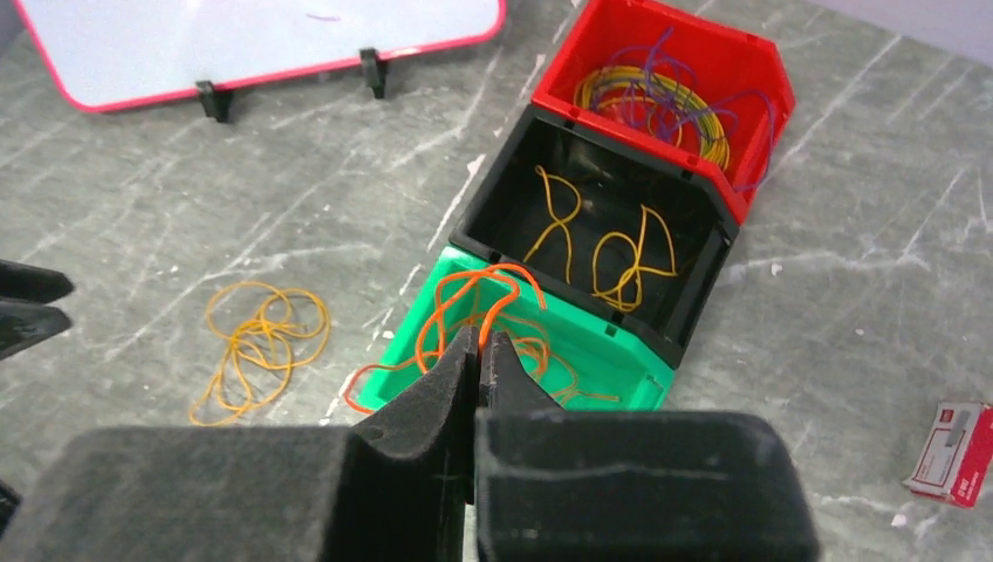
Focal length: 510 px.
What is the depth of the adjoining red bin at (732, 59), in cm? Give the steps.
True size: about 17.8 cm
Opposite edges: (575, 27), (774, 144)
Size in the image = sqrt((774 - 575)^2 + (144 - 27)^2) = 231 px
Depth = focal length * true size / size in the image = 510 * 17.8 / 231 = 39.3 cm
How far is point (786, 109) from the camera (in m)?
0.399
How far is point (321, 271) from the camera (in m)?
0.433
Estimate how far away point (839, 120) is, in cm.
43.2
